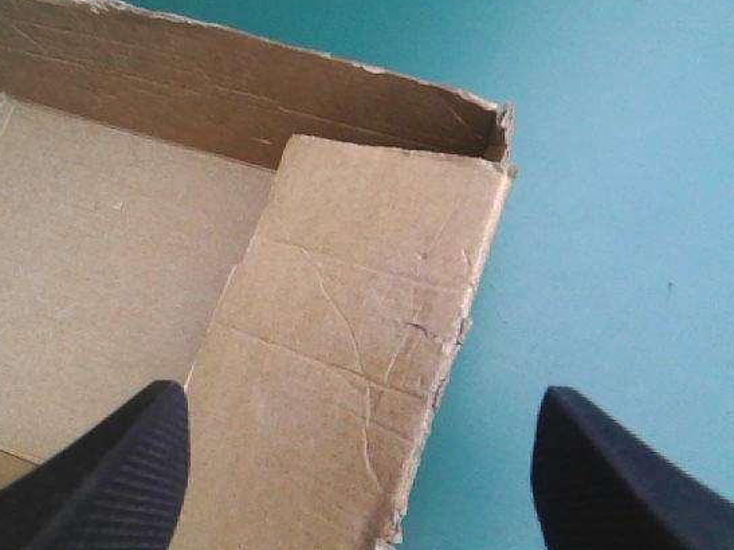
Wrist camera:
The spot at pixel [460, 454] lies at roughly 0.315 metres from the camera.
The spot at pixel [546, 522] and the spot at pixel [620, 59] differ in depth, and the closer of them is the spot at pixel [546, 522].
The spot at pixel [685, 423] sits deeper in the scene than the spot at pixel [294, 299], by 0.073 metres.
